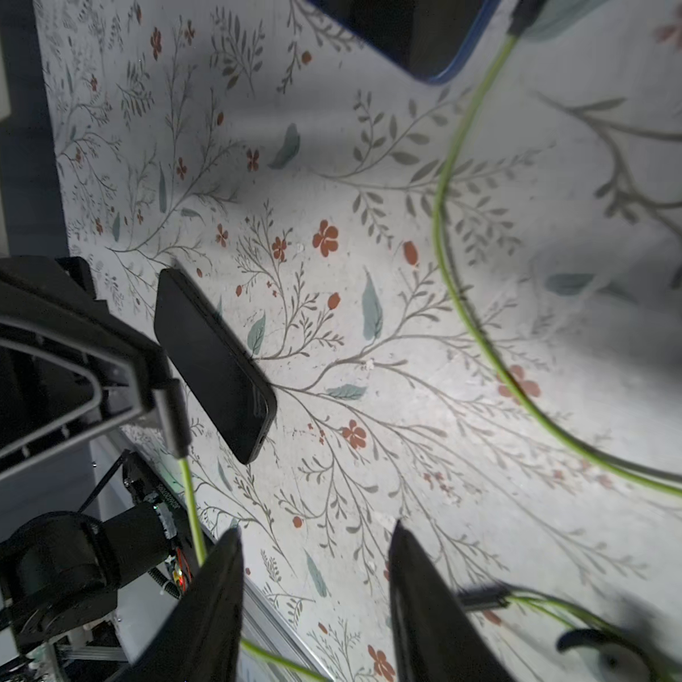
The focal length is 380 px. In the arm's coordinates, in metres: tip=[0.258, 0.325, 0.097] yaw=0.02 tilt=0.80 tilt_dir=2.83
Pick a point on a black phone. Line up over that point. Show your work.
Black phone: pixel (229, 387)
Going straight down, the gripper lands at: (470, 433)
Gap right in the picture ~ -0.164 m
Gap up in the picture ~ -0.022 m (as if seen from straight overhead; perspective puts the point's pixel above the landing spot)
Picture right, in the arm's axes = (cos(yaw), sin(yaw)) = (cos(0.02), sin(0.02)) = (1.000, 0.020)
Picture up, in the arm's axes = (-sin(yaw), cos(yaw)) = (-0.020, 1.000)
Move = gap right * picture right + gap up * picture up = -0.164 * (1.000, 0.020) + (-0.022) * (-0.020, 1.000) = (-0.164, -0.025) m
New position = tip + move = (0.258, 0.325) + (-0.164, -0.025) = (0.094, 0.300) m
Length of the move = sqrt((-0.164)**2 + (-0.025)**2) = 0.166 m
Already lined up (within 0.02 m)? 0.166 >= 0.02, so no
